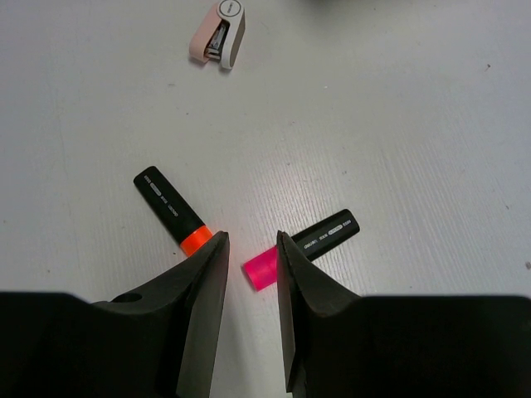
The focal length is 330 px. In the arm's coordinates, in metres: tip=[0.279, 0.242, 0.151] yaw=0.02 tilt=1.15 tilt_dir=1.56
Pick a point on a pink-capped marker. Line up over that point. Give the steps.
Pink-capped marker: pixel (318, 240)
Spot straight below the gripper: (248, 263)
Error right in the picture ~ 0.059 m
Error up in the picture ~ 0.020 m
Picture right, in the arm's axes = (cos(yaw), sin(yaw)) = (cos(0.02), sin(0.02)) = (1.000, 0.020)
Picture up, in the arm's axes = (-sin(yaw), cos(yaw)) = (-0.020, 1.000)
Move = error right * picture right + error up * picture up = 0.059 * (1.000, 0.020) + 0.020 * (-0.020, 1.000) = (0.059, 0.021) m
Goal = tip + move = (0.279, 0.242) + (0.059, 0.021) = (0.338, 0.263) m
Distance to move = sqrt(0.059**2 + 0.021**2) = 0.063 m
Lined up already (within 0.02 m)? 0.063 >= 0.02, so no
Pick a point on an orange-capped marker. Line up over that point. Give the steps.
Orange-capped marker: pixel (185, 225)
Spot straight below the gripper: (248, 263)
Error right in the picture ~ -0.053 m
Error up in the picture ~ 0.030 m
Picture right, in the arm's axes = (cos(yaw), sin(yaw)) = (cos(0.02), sin(0.02)) = (1.000, 0.020)
Picture up, in the arm's axes = (-sin(yaw), cos(yaw)) = (-0.020, 1.000)
Move = error right * picture right + error up * picture up = -0.053 * (1.000, 0.020) + 0.030 * (-0.020, 1.000) = (-0.054, 0.029) m
Goal = tip + move = (0.279, 0.242) + (-0.054, 0.029) = (0.225, 0.271) m
Distance to move = sqrt((-0.054)**2 + 0.029**2) = 0.061 m
Lined up already (within 0.02 m)? 0.061 >= 0.02, so no
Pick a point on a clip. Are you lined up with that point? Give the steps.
Clip: pixel (216, 41)
Spot straight below the gripper: (248, 263)
Error right in the picture ~ -0.034 m
Error up in the picture ~ 0.208 m
Picture right, in the arm's axes = (cos(yaw), sin(yaw)) = (cos(0.02), sin(0.02)) = (1.000, 0.020)
Picture up, in the arm's axes = (-sin(yaw), cos(yaw)) = (-0.020, 1.000)
Move = error right * picture right + error up * picture up = -0.034 * (1.000, 0.020) + 0.208 * (-0.020, 1.000) = (-0.038, 0.207) m
Goal = tip + move = (0.279, 0.242) + (-0.038, 0.207) = (0.241, 0.449) m
Distance to move = sqrt((-0.038)**2 + 0.207**2) = 0.210 m
Lined up (within 0.02 m)? 0.210 >= 0.02, so no
